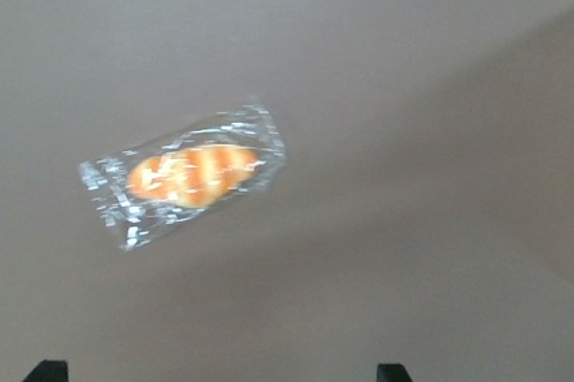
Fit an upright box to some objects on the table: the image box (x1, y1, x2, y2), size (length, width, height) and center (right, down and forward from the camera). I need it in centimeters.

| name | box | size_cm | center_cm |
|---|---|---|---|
| plastic-wrapped bread | [80, 104, 285, 250] | [20.6, 9.9, 2.4] | [-10.3, -1.5, 53.7] |

